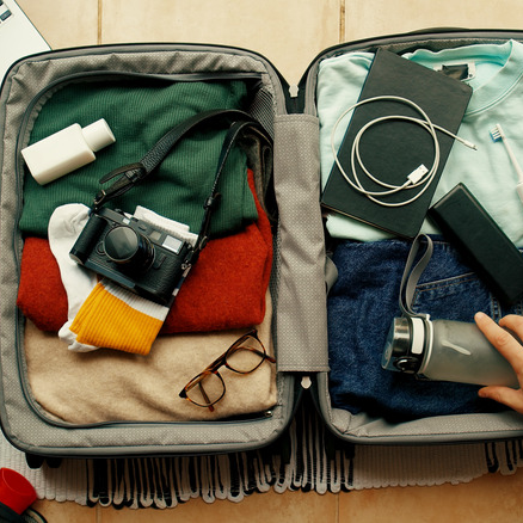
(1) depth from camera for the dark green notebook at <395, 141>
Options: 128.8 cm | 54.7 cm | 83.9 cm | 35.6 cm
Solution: 83.9 cm
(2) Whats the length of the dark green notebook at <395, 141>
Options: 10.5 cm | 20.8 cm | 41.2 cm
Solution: 20.8 cm
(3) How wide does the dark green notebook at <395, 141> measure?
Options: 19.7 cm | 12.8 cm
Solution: 12.8 cm
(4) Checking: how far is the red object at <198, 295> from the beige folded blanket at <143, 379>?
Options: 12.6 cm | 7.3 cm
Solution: 12.6 cm
